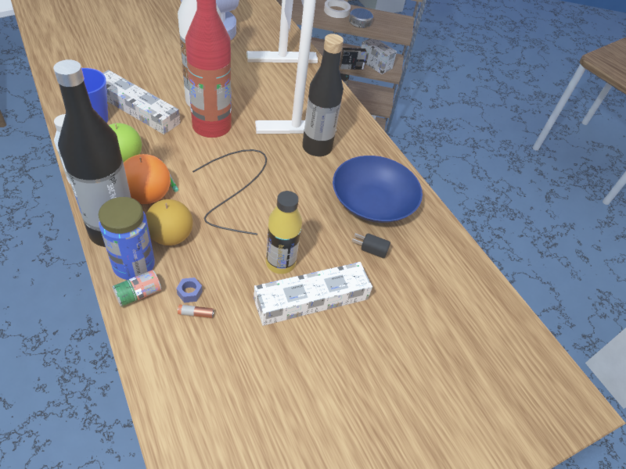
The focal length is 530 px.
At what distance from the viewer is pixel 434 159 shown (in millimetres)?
2270

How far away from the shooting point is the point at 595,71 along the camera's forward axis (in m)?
2.02

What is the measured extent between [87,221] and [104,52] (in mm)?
534

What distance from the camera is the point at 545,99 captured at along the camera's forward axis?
2.65 meters

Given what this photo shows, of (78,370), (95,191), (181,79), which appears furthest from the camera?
(78,370)

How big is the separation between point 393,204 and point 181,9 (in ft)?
1.67

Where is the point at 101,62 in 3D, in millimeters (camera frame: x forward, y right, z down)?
(1133, -453, -369)

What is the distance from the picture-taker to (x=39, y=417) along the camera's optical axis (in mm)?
1423

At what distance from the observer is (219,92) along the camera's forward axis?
0.95 metres

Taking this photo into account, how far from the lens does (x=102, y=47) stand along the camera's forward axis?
1167mm

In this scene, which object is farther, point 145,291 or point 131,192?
point 131,192

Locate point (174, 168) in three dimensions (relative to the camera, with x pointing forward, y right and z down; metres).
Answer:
(0.959, -0.251, -0.120)

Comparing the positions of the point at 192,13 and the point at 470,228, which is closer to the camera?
the point at 192,13

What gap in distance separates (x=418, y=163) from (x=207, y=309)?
1.64 meters

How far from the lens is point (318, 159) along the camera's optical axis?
1.02 m

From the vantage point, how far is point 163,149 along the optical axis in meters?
0.99

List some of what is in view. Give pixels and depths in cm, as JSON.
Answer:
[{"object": "box", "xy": [141, 104], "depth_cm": 100.7}, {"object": "plug", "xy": [373, 245], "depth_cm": 86.6}, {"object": "battery", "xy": [196, 311], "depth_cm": 76.5}]

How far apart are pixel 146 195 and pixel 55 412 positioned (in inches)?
35.64
